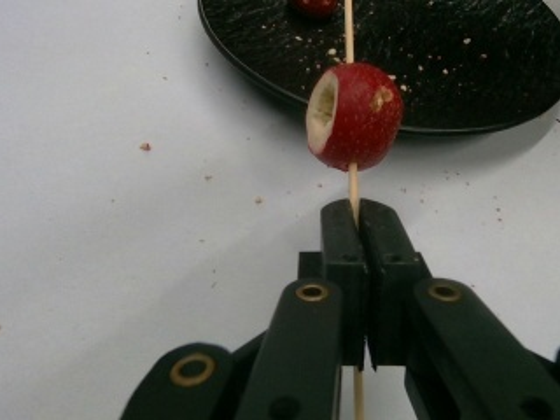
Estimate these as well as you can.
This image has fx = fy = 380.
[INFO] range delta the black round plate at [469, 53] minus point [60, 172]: 45 mm
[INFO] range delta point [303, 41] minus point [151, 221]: 54 mm
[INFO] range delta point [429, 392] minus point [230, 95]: -128 mm
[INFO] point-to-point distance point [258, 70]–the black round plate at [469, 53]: 127 mm
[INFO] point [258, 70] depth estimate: 168 mm
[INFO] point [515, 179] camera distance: 168 mm
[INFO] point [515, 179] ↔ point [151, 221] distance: 161 mm
